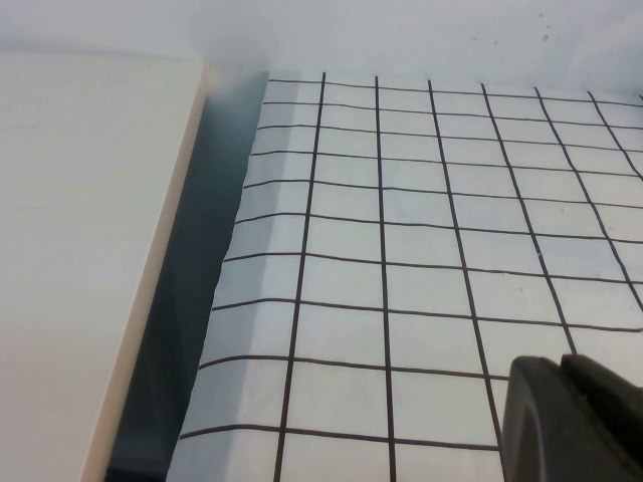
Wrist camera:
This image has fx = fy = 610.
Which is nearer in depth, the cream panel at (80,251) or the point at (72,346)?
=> The point at (72,346).
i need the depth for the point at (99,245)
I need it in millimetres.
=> About 382 millimetres.
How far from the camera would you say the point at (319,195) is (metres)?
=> About 0.460 metres.
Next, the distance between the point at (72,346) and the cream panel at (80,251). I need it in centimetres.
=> About 7.6 centimetres.
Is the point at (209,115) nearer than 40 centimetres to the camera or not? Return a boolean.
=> False
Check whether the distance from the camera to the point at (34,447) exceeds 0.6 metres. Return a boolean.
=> False
